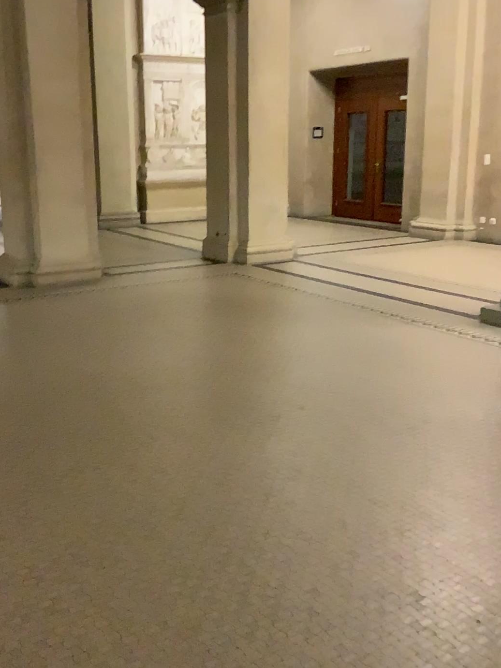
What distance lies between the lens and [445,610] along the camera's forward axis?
253 centimetres

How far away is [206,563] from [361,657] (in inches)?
27.4

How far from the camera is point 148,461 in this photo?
3.62 metres

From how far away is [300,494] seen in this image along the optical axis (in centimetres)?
332

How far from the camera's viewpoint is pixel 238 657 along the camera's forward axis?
2310 mm

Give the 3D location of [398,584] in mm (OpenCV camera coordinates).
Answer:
(501, 852, 2674)

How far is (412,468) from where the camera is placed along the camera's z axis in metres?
3.59

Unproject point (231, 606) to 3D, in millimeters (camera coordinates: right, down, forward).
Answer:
(-63, 886, 2547)

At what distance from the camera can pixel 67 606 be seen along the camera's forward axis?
2.54 m

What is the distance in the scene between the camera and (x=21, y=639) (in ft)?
7.78

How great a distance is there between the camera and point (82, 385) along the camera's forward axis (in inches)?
185

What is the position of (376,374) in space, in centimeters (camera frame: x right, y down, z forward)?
(80, 26, 492)

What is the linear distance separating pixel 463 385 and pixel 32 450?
2558 mm

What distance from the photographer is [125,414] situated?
13.9 ft
